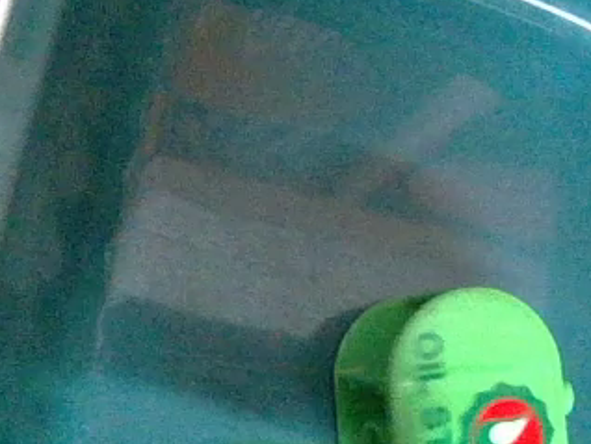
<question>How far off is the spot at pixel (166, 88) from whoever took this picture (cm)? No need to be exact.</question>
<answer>16 cm</answer>
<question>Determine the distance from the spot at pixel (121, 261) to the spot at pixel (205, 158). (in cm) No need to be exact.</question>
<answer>3 cm</answer>
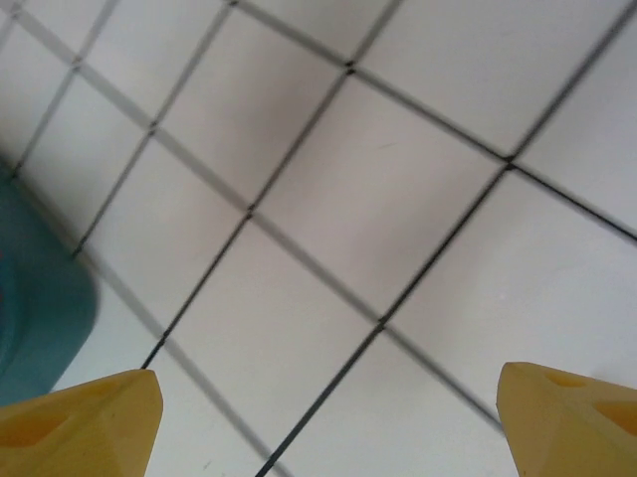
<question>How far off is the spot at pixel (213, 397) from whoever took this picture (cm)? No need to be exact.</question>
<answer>23 cm</answer>
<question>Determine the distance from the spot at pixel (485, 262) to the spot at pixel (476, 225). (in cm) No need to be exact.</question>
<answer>2 cm</answer>
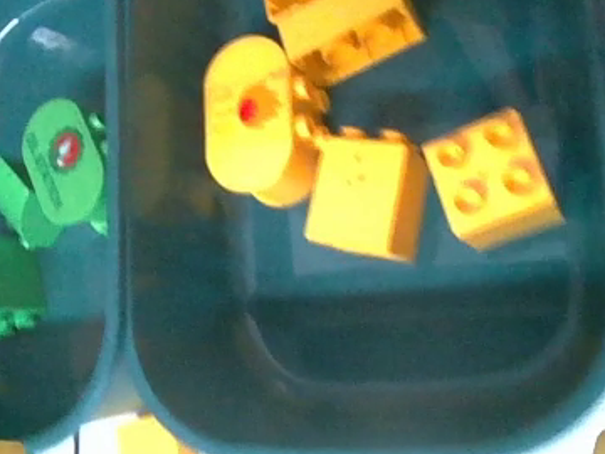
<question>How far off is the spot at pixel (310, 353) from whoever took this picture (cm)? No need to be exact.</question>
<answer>27 cm</answer>
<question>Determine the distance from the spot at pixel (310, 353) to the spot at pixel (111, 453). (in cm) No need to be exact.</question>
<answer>11 cm</answer>
